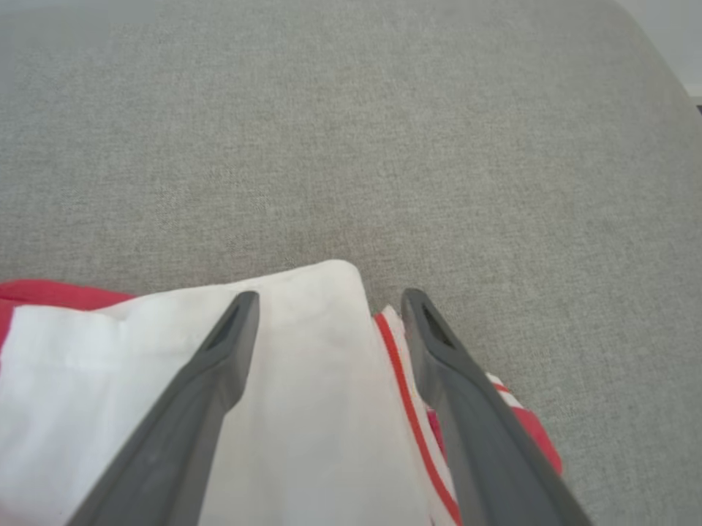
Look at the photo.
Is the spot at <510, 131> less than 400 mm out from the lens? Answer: yes
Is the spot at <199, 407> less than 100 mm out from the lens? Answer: yes
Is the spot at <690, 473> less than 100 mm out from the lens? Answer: no
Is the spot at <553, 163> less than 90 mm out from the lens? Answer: no
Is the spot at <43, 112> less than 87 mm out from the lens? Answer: no
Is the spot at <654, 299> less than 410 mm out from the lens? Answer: yes
